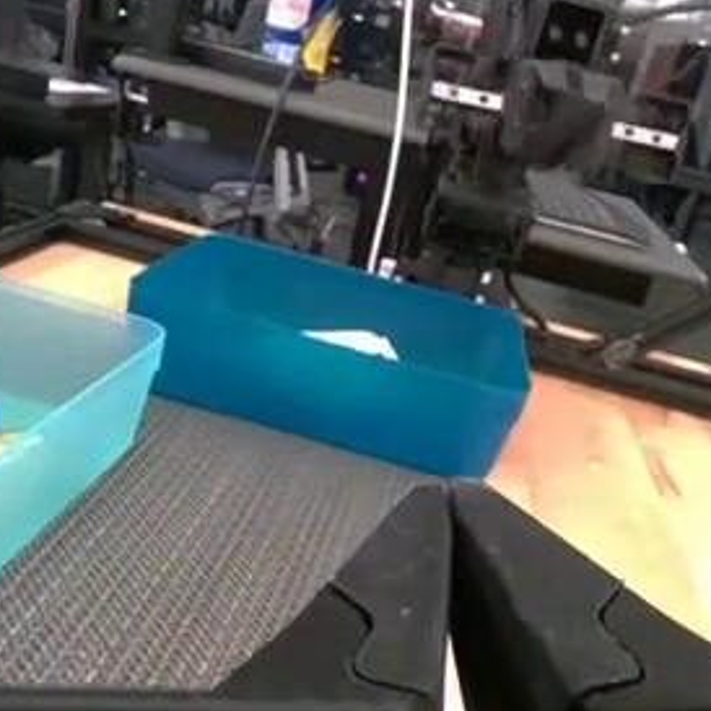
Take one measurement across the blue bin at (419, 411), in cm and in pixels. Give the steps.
True size ~ 25.1 cm
Opposite edges: (132, 295), (521, 407)
Size in the image = sqrt((521 - 132)**2 + (407 - 295)**2) = 405 px
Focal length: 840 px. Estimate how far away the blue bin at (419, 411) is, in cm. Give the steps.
Distance = focal length * true size / size in the image = 840 * 25.1 / 405 = 52.1 cm
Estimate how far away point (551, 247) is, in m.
1.017
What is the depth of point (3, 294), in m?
0.478
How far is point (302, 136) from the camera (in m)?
1.029
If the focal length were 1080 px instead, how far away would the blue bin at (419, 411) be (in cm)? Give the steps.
Distance = focal length * true size / size in the image = 1080 * 25.1 / 405 = 66.9 cm
